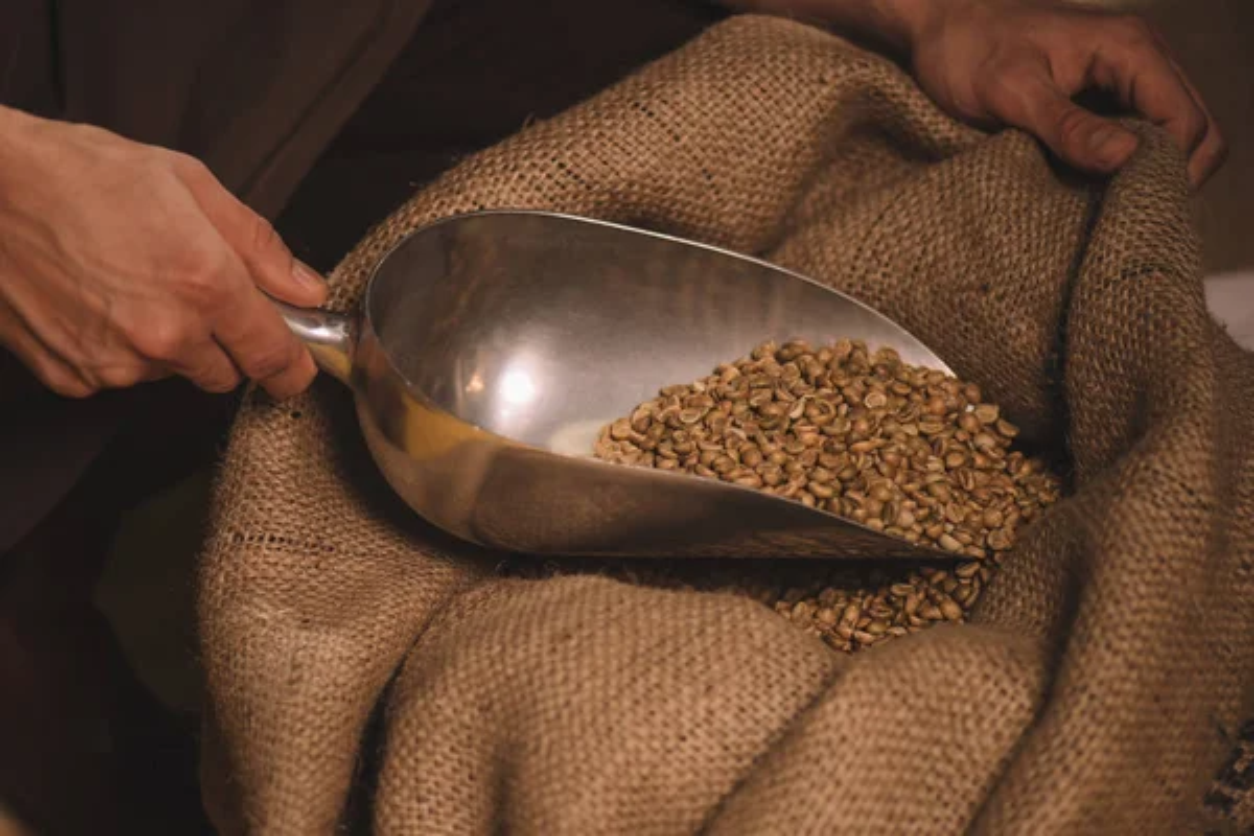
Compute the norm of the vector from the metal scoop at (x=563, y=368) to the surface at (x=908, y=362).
5.1 inches
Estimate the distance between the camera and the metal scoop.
29.0 inches
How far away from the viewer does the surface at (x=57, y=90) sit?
29.7 inches
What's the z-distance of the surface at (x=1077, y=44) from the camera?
29.8 inches
